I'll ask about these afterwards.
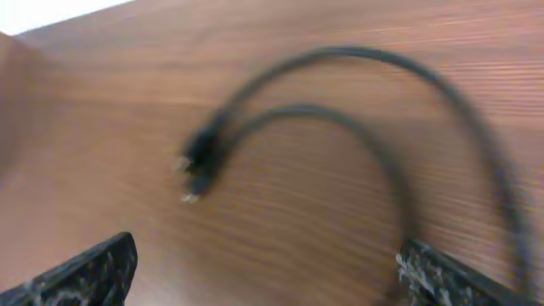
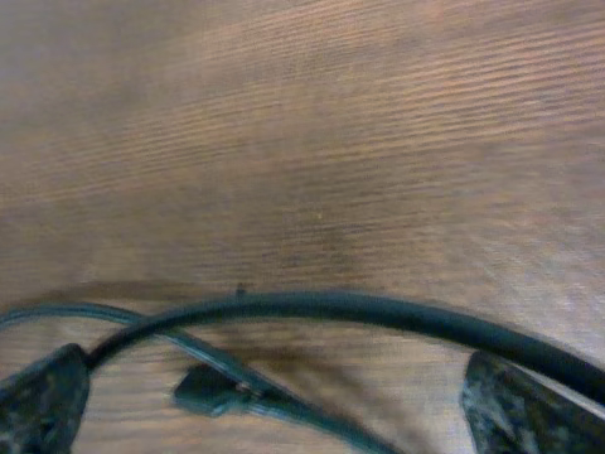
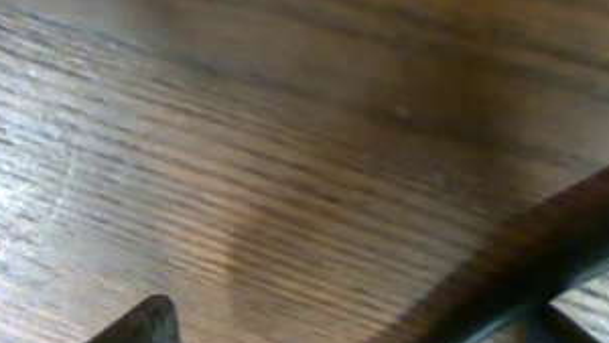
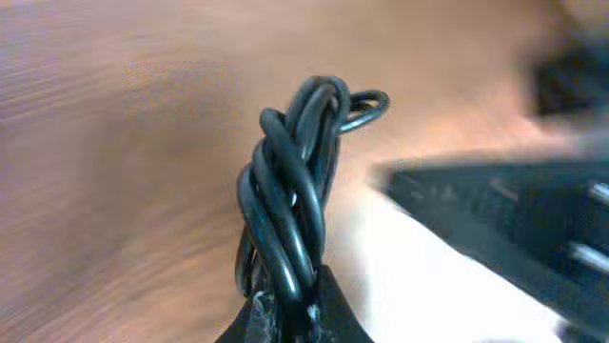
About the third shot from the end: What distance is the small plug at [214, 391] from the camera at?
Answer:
Approximately 14.8 cm.
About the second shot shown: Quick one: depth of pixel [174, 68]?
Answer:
Approximately 16.4 cm.
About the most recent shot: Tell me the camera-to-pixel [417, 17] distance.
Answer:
Approximately 45.6 cm.
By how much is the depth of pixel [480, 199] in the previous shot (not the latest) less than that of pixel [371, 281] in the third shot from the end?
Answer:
5.6 cm.
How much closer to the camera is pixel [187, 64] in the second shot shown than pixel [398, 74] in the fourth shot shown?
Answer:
24.1 cm.
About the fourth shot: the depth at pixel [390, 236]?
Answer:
Approximately 32.2 cm.
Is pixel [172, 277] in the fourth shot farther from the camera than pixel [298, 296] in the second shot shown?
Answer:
Yes.
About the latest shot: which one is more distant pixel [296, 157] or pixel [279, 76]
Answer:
Pixel [279, 76].
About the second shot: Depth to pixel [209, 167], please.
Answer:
Approximately 15.8 cm.
